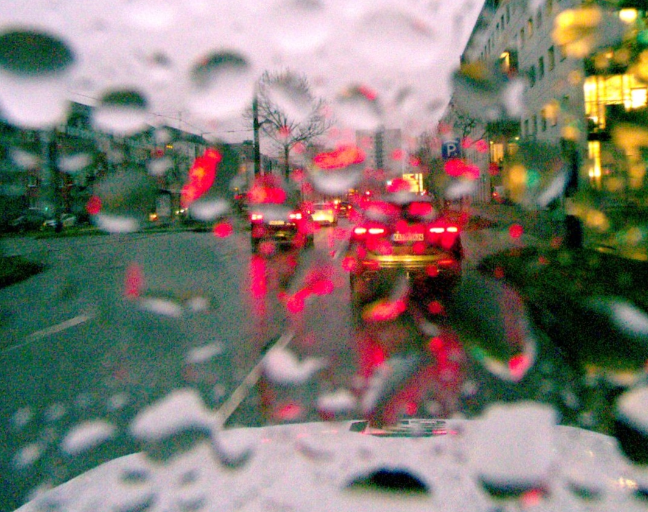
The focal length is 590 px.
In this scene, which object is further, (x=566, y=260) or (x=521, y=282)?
(x=566, y=260)

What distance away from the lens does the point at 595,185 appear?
30.2 meters

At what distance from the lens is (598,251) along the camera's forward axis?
40.2ft

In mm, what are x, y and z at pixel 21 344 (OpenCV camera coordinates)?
(-3277, 931, 7052)

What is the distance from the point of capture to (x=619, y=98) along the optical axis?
80.6 ft

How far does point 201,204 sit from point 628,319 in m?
54.9

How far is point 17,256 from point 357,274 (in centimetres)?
1145

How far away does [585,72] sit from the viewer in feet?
96.3

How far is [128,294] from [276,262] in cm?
902

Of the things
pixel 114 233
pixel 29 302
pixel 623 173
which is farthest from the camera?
pixel 114 233

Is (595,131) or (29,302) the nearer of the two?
(29,302)

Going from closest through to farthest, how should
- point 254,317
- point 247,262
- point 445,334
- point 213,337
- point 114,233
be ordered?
point 213,337, point 254,317, point 445,334, point 247,262, point 114,233

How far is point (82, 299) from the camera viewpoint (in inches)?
401

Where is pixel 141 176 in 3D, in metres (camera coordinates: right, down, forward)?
(-13.45, -6.00, 45.91)

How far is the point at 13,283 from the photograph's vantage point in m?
12.6

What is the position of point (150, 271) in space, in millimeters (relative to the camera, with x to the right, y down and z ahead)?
(-3869, 294, 14108)

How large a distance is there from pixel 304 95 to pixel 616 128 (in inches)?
873

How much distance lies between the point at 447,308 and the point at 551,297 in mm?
1664

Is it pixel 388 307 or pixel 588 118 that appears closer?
pixel 388 307

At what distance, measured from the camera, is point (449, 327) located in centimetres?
876

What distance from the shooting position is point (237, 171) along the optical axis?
7226cm

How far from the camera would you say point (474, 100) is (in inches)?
1255

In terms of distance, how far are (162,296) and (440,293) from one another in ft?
14.4
